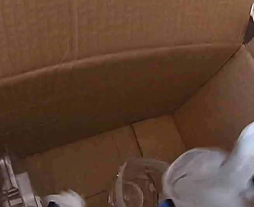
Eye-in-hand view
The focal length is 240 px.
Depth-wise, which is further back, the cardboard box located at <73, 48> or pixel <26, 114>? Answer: Pixel <26, 114> lies farther out.
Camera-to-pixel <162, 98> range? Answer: The depth is 11.4 inches.
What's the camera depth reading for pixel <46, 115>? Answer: 7.6 inches from the camera.
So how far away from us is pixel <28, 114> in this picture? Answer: Roughly 7.0 inches.
